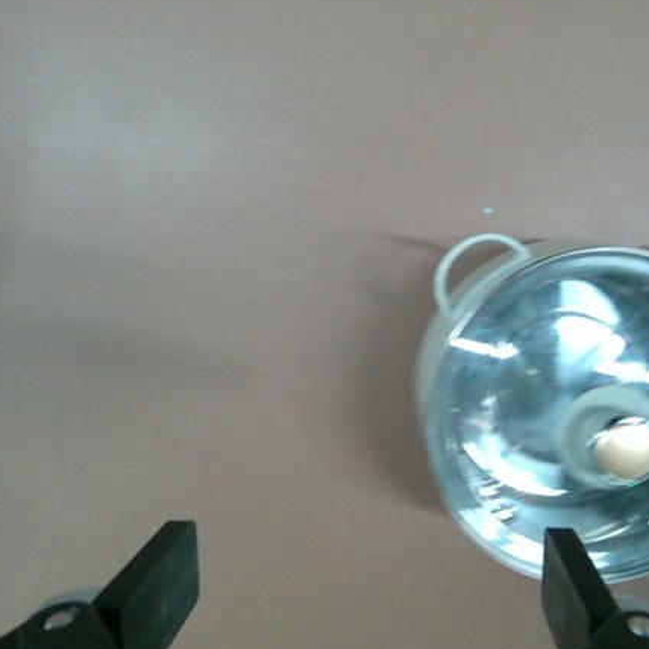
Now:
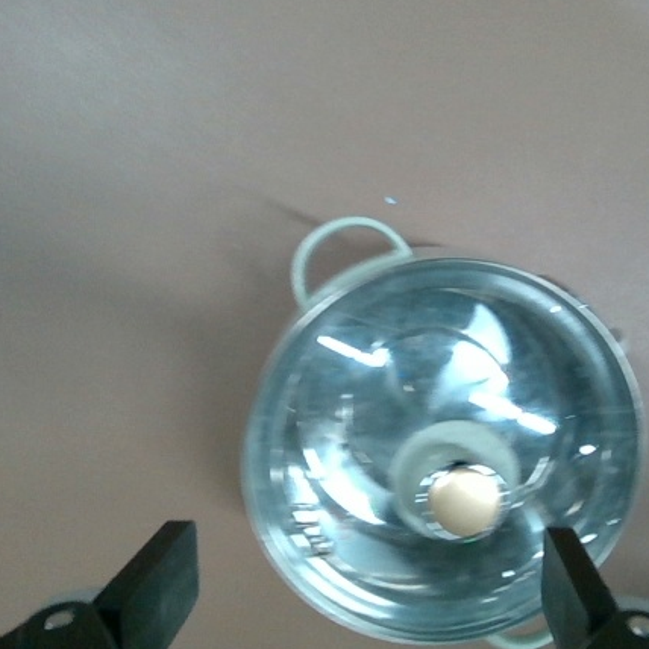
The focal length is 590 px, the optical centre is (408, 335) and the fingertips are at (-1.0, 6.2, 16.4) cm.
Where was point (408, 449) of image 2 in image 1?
[565, 419]
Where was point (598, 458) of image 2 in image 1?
out of view
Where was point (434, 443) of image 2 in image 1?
[586, 409]
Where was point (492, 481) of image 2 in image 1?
[645, 428]
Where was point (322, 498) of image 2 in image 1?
[498, 485]
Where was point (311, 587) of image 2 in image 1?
[516, 559]
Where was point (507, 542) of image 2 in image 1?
out of view
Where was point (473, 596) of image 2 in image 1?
out of view
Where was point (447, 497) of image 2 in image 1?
[611, 450]
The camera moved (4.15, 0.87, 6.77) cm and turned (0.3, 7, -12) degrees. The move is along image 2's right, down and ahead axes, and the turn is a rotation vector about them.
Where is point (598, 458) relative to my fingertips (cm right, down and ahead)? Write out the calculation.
Match in image 1: out of view, so can't triangulate
Estimated depth ≈ 38.7 cm
Right of the camera = (x − centre x) × depth / focal length = (598 − 408) × 38.7 / 590 = 12.5 cm
Down from the camera = (y − centre y) × depth / focal length = (458 − 335) × 38.7 / 590 = 8.1 cm
Offset = (right, down, depth) − fingertips = (12.5, 8.1, 38.7) − (-1.0, 6.2, 16.4) = (13.5, 1.9, 22.3) cm
Is that point where the fingertips would close? no
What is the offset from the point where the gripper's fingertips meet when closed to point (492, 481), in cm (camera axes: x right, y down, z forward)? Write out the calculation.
Match in image 1: (645, 428)
Lens distortion: small
Without the rotation = (645, 428) rotated by (-0.3, -7, 12) degrees = (542, 466)
Disparity in x = 542 − 492 = 50 px
Pixels from centre = 542 − 408 = 134 px
Depth = (focal length × move right − pixels from centre × move ahead) / disparity = (590 × 4.15 − 134 × 6.77) / 50 = (2448.5 − 907.18) / 50 = 1541.32 / 50 = 30.8 cm
Right of the camera = (x − centre x) × depth / focal length = (492 − 408) × 30.8 / 590 = 4.4 cm
Down from the camera = (y − centre y) × depth / focal length = (481 − 335) × 30.8 / 590 = 7.6 cm
Offset = (right, down, depth) − fingertips = (4.4, 7.6, 30.8) − (-1.0, 6.2, 16.4) = (5.4, 1.4, 14.4) cm
Is that point where the fingertips would close? no
